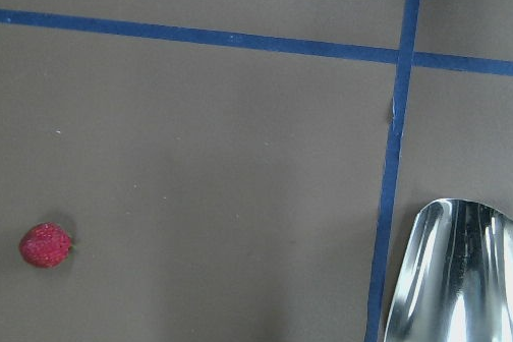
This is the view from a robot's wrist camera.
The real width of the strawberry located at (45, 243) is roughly 0.030m.
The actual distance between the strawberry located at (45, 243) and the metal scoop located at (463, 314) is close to 0.284m.
